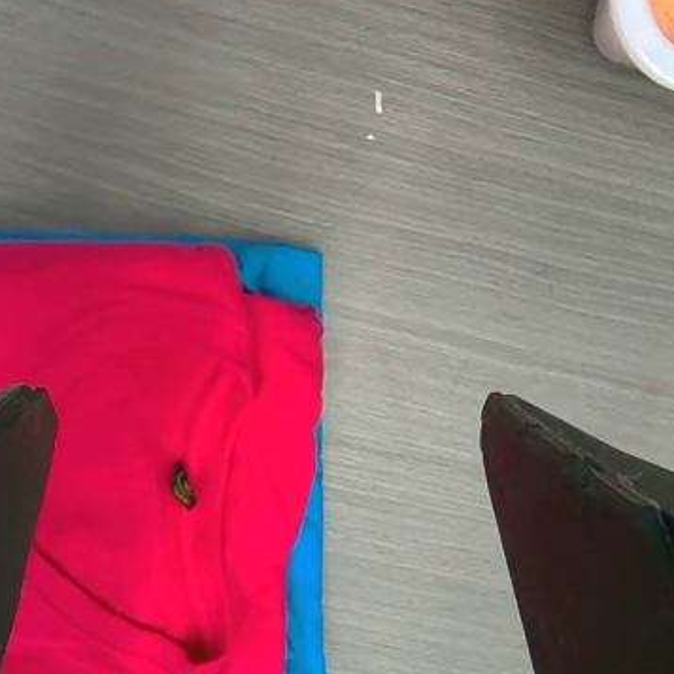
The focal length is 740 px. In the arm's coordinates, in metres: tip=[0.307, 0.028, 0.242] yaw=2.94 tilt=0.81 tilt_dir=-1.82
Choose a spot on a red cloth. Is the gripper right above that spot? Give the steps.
Red cloth: pixel (151, 608)
Going straight down, the gripper lands at: (247, 328)
Error right in the picture ≈ -0.046 m
Error up in the picture ≈ -0.136 m
Picture right, in the arm's axes = (cos(yaw), sin(yaw)) = (cos(2.94), sin(2.94)) = (-0.980, 0.200)
Picture up, in the arm's axes = (-sin(yaw), cos(yaw)) = (-0.200, -0.980)
Move = error right × picture right + error up × picture up = -0.046 × (-0.980, 0.200) + (-0.136) × (-0.200, -0.980) = (0.072, 0.124) m
Target = tip + move = (0.307, 0.028) + (0.072, 0.124) = (0.379, 0.152) m
Length of the move = √(0.072² + 0.124²) = 0.143 m
Lined up (within 0.02 m)? 0.143 ≥ 0.02, so no
